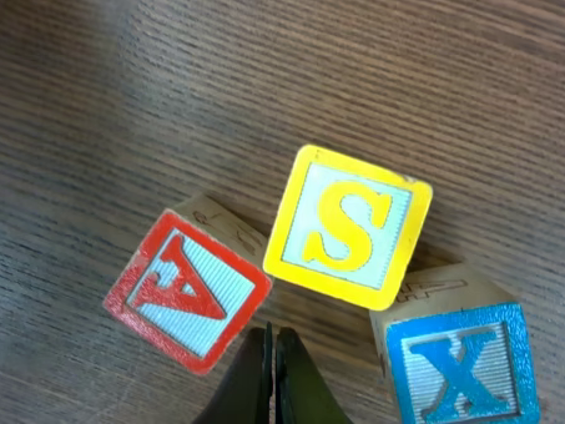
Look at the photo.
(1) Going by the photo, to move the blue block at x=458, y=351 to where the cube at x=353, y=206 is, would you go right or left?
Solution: Left
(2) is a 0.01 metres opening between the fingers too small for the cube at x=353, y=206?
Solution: Yes
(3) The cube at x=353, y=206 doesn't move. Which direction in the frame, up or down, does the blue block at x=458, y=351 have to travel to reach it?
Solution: Up
